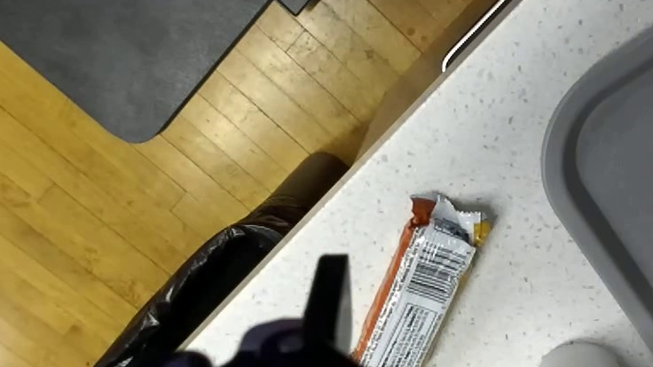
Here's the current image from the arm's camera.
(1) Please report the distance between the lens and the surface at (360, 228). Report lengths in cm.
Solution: 37.6 cm.
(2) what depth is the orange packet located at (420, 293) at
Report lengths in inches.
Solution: 13.9 in.
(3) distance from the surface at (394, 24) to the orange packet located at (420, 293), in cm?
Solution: 90.2 cm.
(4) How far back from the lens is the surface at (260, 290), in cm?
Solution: 39.9 cm.
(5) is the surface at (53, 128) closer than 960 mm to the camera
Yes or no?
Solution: No.
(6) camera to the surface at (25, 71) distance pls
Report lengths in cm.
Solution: 133.0 cm.
